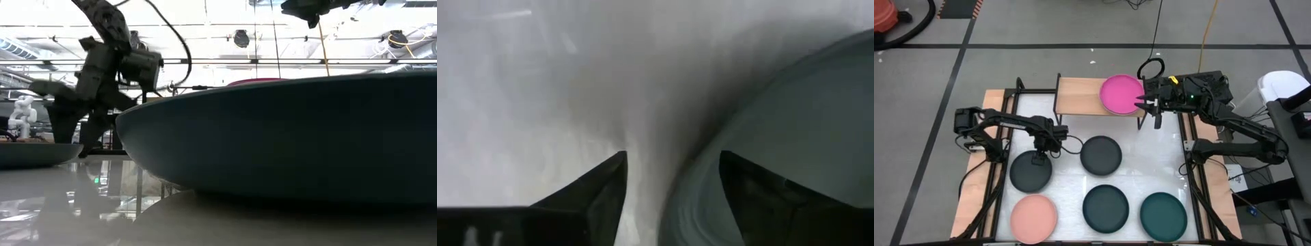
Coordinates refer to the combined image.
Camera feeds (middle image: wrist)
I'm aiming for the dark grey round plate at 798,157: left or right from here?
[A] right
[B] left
A
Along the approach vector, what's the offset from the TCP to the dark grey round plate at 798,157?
2.0 centimeters
